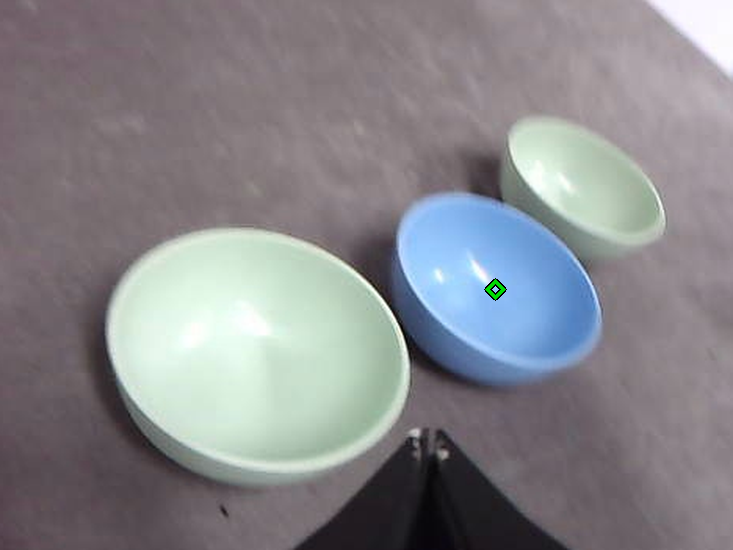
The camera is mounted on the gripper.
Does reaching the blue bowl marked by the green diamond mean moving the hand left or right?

right

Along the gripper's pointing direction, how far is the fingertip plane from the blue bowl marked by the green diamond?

364 mm

